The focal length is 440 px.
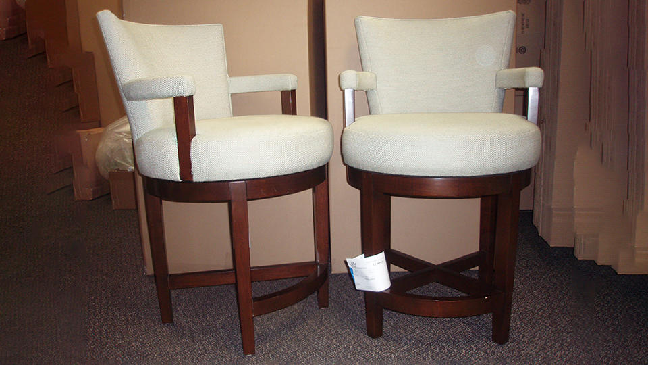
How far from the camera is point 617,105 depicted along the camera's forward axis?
68.1 inches

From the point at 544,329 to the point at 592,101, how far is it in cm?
108

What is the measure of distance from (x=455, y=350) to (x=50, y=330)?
4.19 feet

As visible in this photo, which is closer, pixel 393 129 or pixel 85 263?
pixel 393 129

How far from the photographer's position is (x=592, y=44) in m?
1.84

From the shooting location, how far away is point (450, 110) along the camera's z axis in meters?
1.53

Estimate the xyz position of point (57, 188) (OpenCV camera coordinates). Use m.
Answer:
(-1.89, 0.04, 3.15)

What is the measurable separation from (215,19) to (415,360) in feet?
4.39

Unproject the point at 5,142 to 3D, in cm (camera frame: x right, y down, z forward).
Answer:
(-213, -27, 296)

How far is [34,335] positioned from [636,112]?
7.26 ft

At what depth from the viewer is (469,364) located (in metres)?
1.19

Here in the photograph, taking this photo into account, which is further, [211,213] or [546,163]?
[546,163]

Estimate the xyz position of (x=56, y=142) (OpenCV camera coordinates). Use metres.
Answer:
(-1.88, -0.28, 3.10)

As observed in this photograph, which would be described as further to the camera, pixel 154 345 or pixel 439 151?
pixel 154 345

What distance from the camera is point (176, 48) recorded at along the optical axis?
56.9 inches

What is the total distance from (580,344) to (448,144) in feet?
2.41

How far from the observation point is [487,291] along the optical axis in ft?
4.14

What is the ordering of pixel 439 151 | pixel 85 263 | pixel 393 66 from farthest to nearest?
pixel 85 263 → pixel 393 66 → pixel 439 151

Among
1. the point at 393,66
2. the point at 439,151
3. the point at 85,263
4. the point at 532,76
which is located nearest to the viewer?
the point at 439,151

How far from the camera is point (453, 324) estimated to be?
141 cm

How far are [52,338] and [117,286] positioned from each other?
14.2 inches

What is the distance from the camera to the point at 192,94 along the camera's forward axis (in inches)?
41.8

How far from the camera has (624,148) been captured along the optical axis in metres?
1.74
